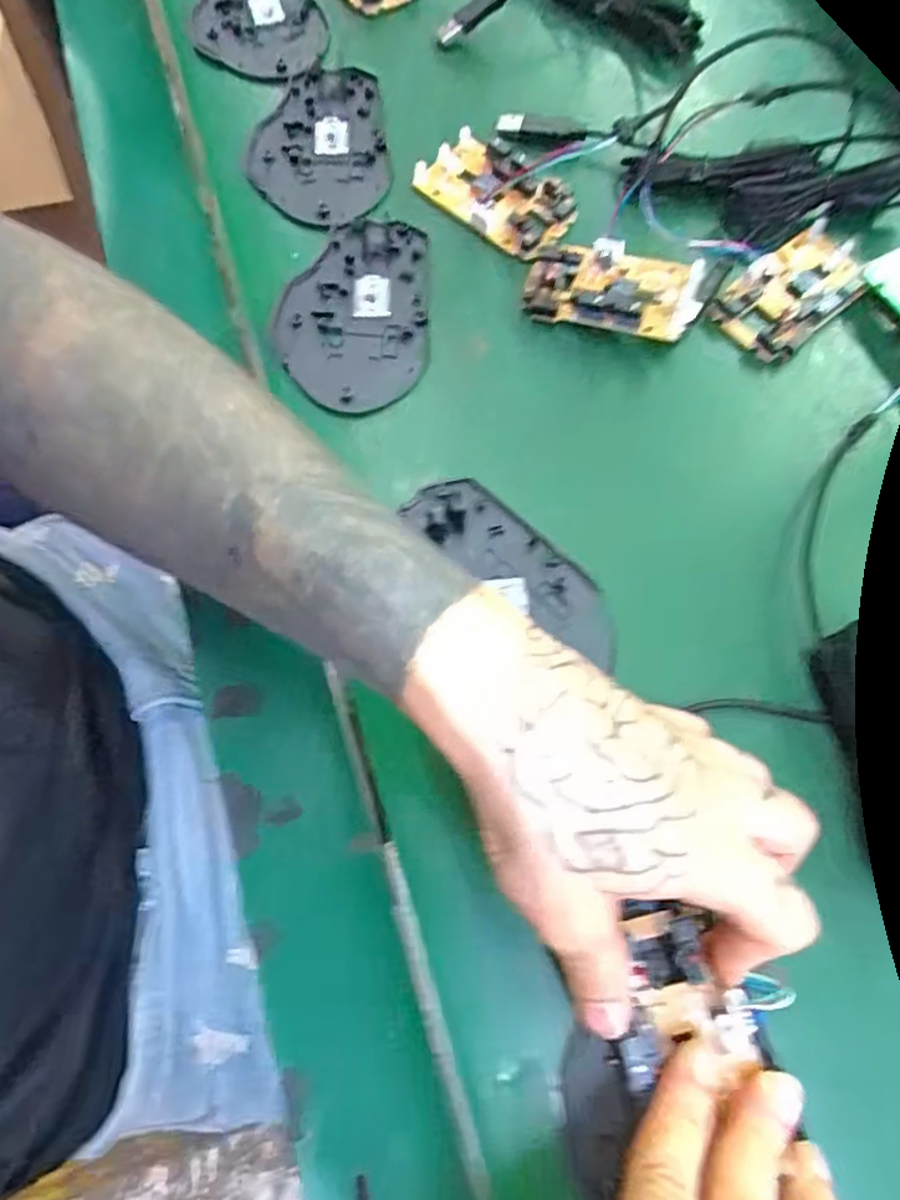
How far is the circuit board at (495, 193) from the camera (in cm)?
35.9
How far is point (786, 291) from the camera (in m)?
0.34
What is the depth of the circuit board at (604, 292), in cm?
33.8
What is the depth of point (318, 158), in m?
0.37
